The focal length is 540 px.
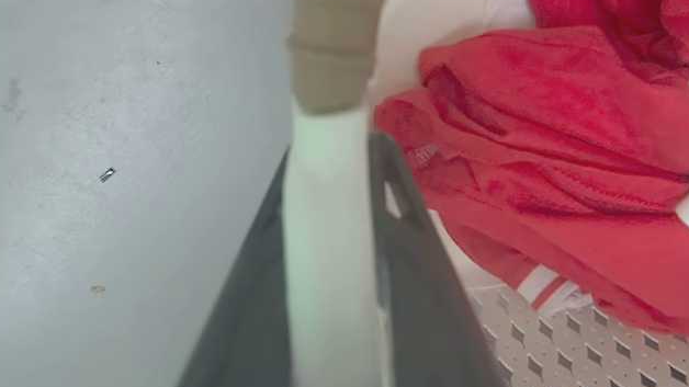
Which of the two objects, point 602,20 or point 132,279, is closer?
point 602,20

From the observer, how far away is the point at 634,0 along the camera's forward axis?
19.4 cm

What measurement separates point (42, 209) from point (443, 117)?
189 millimetres

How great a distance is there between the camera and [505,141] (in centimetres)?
20.1

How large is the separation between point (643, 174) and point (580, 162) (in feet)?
0.077

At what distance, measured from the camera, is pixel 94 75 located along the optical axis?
9.18 inches

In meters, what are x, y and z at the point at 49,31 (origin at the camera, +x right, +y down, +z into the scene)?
(-0.128, -0.070, 0.225)

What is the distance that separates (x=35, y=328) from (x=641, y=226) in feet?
0.917

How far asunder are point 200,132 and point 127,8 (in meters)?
0.063

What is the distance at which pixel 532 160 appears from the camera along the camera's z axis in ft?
0.650

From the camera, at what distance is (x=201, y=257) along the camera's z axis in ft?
0.890

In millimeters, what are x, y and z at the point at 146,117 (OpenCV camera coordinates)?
(-90, -34, 242)

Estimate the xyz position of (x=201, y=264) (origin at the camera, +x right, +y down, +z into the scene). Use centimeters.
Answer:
(-7.0, 3.5, 27.3)

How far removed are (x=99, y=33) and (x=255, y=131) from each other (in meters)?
0.080

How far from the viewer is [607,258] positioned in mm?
199

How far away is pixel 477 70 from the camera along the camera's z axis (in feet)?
0.668

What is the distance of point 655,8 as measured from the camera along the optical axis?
0.629 feet

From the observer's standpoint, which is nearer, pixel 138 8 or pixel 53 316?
pixel 138 8

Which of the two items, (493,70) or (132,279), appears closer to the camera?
(493,70)

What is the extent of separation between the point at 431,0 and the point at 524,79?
0.060 meters

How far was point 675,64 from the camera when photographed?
0.620 ft
